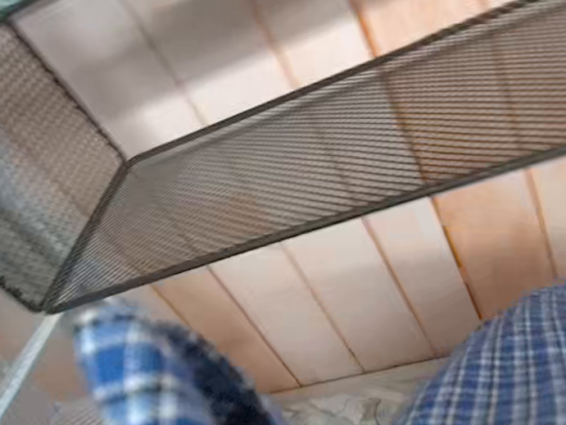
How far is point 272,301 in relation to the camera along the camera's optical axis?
463 mm

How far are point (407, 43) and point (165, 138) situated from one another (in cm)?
17.1

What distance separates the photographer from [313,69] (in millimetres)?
333

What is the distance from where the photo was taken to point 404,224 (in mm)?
388

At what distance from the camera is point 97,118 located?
15.29 inches

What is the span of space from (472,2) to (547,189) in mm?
131

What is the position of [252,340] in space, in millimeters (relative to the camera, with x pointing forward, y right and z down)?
(498, -23, 107)

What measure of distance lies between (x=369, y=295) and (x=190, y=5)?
235 millimetres

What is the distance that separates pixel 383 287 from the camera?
16.84 inches

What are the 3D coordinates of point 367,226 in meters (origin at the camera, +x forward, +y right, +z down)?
(0.396, 0.063, 0.011)

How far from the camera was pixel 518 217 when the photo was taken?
0.36 metres

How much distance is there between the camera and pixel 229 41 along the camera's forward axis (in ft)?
1.10

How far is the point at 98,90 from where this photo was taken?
376 millimetres

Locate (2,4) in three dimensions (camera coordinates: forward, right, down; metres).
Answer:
(0.189, -0.083, -0.059)

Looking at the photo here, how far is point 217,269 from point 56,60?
17.5 centimetres

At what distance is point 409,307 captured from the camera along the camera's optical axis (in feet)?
1.43
